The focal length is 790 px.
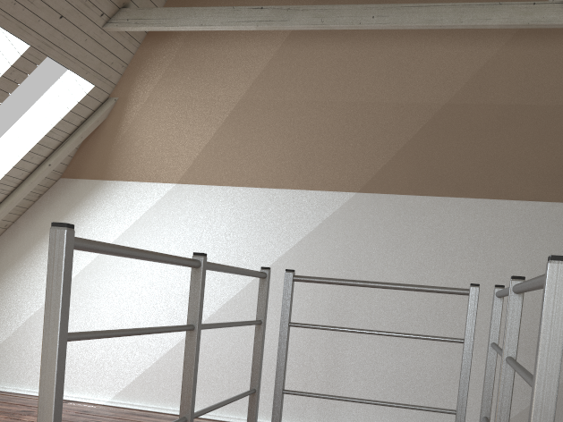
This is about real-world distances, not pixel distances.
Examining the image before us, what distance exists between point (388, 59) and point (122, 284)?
6.18 feet

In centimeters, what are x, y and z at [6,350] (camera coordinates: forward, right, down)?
(458, -165, 83)

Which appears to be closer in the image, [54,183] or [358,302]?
[358,302]

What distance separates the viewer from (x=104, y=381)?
4.43 metres

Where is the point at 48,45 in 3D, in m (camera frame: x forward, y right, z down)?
(3.57, -1.03, -0.72)

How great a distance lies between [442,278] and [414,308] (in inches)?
8.0

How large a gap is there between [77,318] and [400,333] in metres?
2.37

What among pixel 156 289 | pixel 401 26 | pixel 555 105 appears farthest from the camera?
pixel 156 289

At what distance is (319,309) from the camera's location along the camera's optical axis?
4.22m

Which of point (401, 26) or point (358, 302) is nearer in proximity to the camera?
point (401, 26)

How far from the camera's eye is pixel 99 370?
444cm

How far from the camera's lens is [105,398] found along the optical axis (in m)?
4.41

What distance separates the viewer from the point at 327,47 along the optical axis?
3909 mm

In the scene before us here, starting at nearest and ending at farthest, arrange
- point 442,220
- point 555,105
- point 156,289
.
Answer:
point 555,105, point 442,220, point 156,289

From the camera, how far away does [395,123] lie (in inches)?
158

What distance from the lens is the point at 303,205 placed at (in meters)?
4.30

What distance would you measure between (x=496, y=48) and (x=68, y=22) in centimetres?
189

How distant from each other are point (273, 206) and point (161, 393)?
48.2 inches

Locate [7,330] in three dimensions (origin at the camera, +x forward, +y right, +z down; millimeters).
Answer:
(4593, -1646, 705)

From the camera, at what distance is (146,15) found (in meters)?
3.71

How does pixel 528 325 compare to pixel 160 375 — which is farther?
pixel 160 375

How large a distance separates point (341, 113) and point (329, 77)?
192 millimetres

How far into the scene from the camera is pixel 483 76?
12.5 feet
